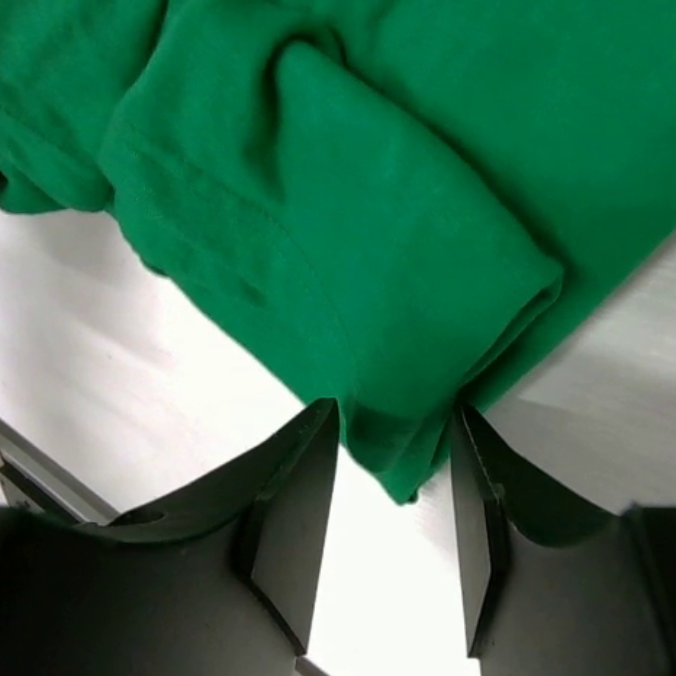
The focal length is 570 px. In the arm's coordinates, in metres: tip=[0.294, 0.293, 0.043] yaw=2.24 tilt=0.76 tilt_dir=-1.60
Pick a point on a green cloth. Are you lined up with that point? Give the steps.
Green cloth: pixel (398, 192)
Spot straight below the gripper: (403, 412)
Error right in the image ≈ 0.000 m
Error up in the image ≈ 0.058 m
Image right, in the arm's axes = (cos(yaw), sin(yaw)) = (cos(2.24), sin(2.24)) = (-0.620, 0.784)
Image up, in the arm's axes = (-sin(yaw), cos(yaw)) = (-0.784, -0.620)
Move = error right × image right + error up × image up = 0.000 × (-0.620, 0.784) + 0.058 × (-0.784, -0.620) = (-0.045, -0.036) m
Target = tip + move = (0.294, 0.293) + (-0.045, -0.036) = (0.249, 0.257) m
Distance to move = √((-0.045)² + (-0.036)²) = 0.058 m
Lined up (within 0.02 m)? 0.058 ≥ 0.02, so no
